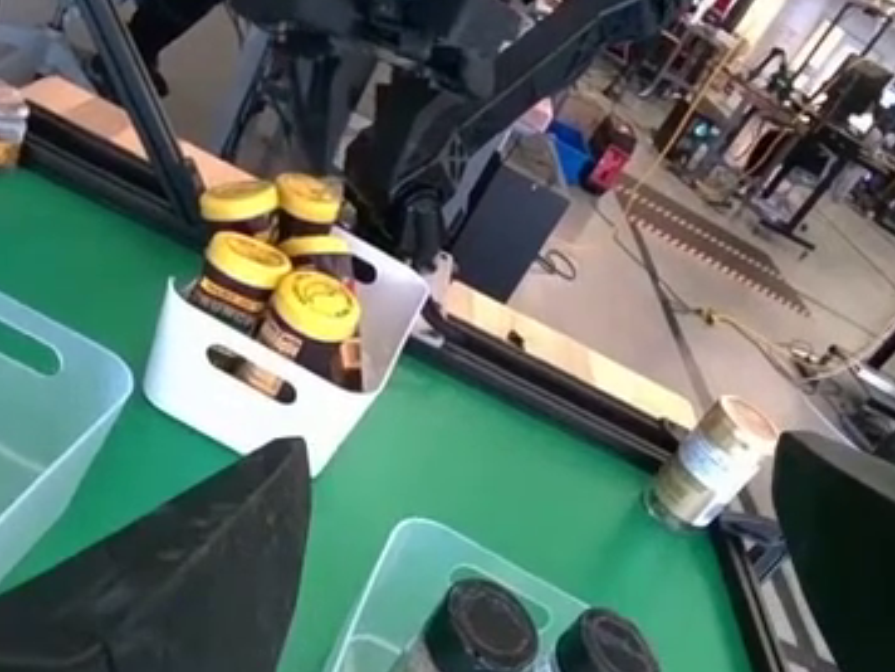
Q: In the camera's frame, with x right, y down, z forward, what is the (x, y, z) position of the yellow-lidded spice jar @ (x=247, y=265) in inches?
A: (-4.6, -1.7, 18.2)
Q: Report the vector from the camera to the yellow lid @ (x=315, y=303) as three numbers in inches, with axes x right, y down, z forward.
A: (-3.1, -0.9, 18.2)
